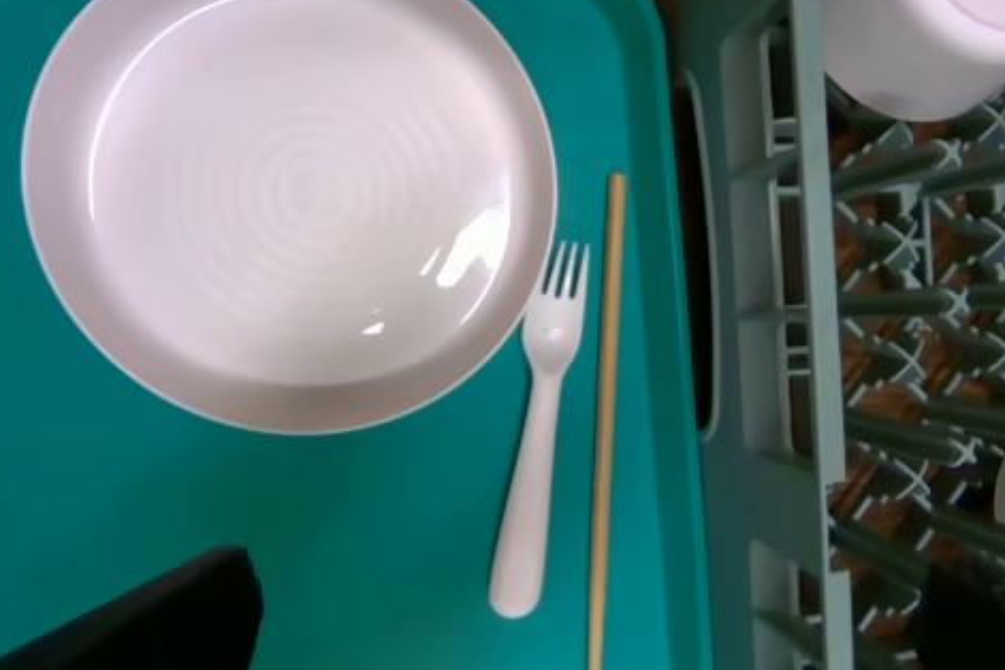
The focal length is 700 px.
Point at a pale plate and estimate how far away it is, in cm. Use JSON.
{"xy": [286, 169], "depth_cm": 26.9}
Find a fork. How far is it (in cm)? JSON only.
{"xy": [553, 323], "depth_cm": 29.2}
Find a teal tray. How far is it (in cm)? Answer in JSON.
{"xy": [80, 485], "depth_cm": 26.0}
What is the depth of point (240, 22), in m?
0.261
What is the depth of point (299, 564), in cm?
27.8
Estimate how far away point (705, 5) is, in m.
0.271
